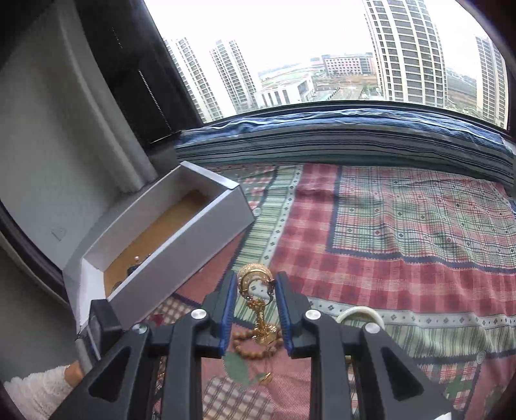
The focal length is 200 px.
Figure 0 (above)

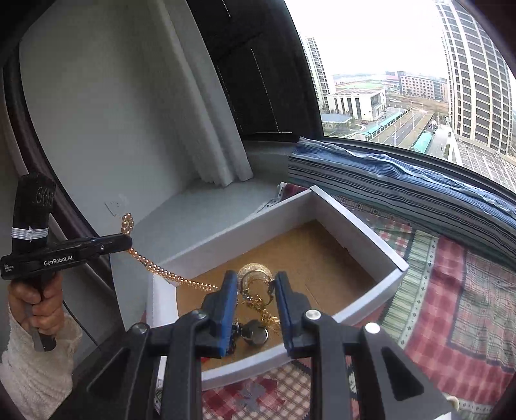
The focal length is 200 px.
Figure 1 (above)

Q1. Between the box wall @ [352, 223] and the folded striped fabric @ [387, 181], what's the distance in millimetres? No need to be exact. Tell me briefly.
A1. Close to 198 millimetres.

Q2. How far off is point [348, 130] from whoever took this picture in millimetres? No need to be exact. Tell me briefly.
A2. Approximately 592 millimetres.

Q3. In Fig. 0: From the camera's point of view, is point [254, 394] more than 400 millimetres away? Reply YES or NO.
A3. NO

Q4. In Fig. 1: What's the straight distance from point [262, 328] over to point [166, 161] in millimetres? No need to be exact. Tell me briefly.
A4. Roughly 918 millimetres in a straight line.

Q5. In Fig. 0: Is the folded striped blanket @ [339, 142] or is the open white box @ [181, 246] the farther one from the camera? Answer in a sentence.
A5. The folded striped blanket is further.

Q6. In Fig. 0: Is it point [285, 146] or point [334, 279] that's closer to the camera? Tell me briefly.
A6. Point [334, 279], it seems.

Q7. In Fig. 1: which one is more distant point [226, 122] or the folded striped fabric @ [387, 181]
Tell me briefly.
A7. Point [226, 122].

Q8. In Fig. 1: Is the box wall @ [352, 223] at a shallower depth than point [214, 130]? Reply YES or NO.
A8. YES

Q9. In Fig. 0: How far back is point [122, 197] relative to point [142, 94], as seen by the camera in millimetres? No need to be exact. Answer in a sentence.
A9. Point [122, 197] is 235 millimetres farther back.

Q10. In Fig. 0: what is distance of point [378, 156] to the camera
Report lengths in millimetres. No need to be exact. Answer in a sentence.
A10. The depth is 406 millimetres.

